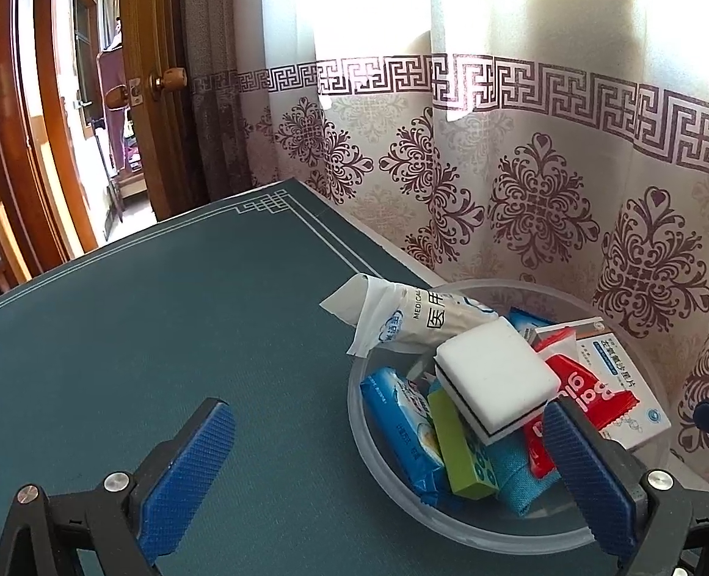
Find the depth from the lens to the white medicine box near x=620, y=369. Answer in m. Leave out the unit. 0.196
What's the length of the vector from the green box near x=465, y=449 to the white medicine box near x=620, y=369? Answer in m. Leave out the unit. 0.125
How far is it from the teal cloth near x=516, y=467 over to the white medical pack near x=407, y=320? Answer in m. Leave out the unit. 0.106
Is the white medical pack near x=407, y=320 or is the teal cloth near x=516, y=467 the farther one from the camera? white medical pack
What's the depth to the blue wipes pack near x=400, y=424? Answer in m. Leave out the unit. 0.192
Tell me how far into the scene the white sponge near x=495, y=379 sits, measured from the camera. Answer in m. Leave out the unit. 0.162
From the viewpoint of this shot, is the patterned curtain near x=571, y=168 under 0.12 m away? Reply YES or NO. NO
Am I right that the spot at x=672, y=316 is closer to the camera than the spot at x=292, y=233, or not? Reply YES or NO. YES
